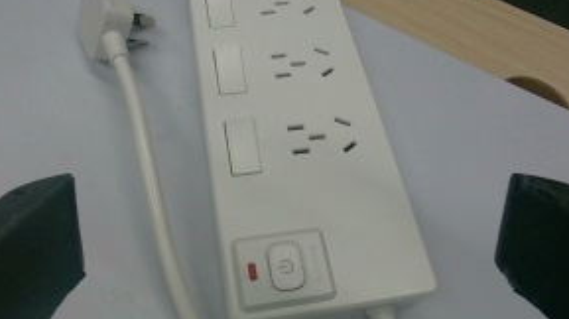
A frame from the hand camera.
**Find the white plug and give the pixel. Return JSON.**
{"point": [105, 18]}

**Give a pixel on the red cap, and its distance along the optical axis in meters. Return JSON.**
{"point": null, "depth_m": null}

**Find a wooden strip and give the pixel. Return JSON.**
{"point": [471, 14]}

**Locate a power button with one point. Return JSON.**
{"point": [286, 268]}

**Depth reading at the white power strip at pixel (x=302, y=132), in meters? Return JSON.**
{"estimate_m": 0.200}

